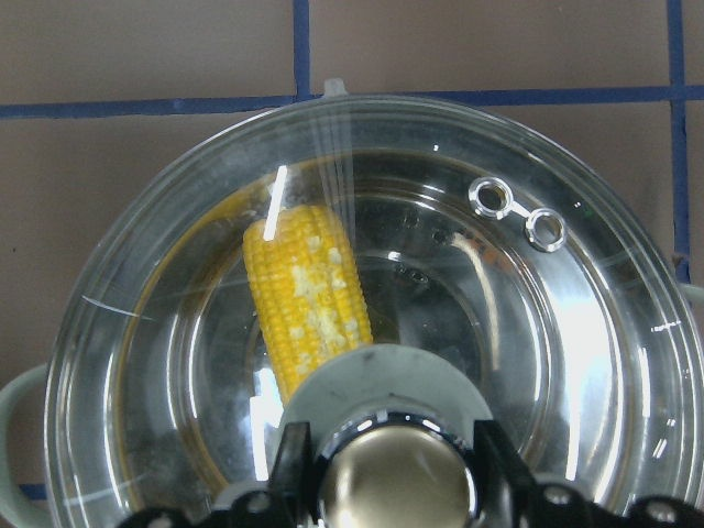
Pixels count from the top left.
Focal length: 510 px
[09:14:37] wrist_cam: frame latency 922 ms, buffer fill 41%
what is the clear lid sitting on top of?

it's on top of a shiny metal pot.

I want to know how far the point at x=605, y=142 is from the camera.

0.326m

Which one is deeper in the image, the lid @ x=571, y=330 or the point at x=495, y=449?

the lid @ x=571, y=330

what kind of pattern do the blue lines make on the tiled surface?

they make a grid of straight lines running between the tiles.

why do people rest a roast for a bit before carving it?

resting helps the meat hold on to its juices when it's cut.

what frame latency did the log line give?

922 ms

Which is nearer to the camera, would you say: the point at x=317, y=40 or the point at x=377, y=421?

the point at x=377, y=421

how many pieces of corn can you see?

there's one piece of corn.

